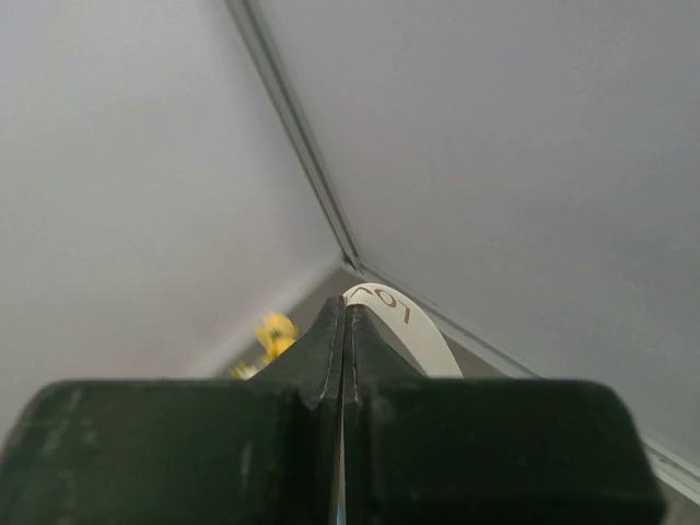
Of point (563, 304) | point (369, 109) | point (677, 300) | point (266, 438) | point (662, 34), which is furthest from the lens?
point (369, 109)

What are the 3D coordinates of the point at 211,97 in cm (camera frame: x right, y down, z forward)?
(-19.5, -22.9, 59.4)

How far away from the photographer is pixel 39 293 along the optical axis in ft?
1.818

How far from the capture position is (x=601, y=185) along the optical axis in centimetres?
33.7

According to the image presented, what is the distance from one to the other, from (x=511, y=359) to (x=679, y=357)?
0.226m

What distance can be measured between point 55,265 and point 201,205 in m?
0.206

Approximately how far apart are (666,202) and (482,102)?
16.3 cm

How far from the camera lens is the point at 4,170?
1.583 feet

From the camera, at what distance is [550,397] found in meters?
0.034

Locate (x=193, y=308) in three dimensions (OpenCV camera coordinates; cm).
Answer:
(-26.2, 7.8, 70.7)

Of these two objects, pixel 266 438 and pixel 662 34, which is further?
pixel 662 34

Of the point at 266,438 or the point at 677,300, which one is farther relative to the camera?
the point at 677,300

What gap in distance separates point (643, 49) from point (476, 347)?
450 mm

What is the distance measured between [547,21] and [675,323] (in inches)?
10.93

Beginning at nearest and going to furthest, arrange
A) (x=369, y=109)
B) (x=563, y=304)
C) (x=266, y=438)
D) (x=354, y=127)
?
(x=266, y=438) → (x=563, y=304) → (x=369, y=109) → (x=354, y=127)

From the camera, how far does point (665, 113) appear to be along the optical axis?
0.268m

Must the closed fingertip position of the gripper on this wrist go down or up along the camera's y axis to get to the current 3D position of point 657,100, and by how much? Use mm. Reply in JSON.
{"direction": "up", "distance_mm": 120}

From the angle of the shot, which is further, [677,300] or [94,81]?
[94,81]

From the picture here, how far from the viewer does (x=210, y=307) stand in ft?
2.387

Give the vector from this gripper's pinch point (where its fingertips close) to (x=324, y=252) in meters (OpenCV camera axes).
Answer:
(-0.051, -0.037, 0.696)

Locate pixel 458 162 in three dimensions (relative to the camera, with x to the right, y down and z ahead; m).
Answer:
(0.112, -0.104, 0.448)

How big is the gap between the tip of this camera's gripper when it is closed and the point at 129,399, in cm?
11.7

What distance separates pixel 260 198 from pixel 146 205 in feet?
0.587

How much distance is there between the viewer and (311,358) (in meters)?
0.093

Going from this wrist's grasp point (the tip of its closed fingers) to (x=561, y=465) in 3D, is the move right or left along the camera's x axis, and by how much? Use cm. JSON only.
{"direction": "right", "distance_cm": 1.8}

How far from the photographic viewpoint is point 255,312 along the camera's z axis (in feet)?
2.604

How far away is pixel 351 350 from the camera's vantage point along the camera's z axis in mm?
98
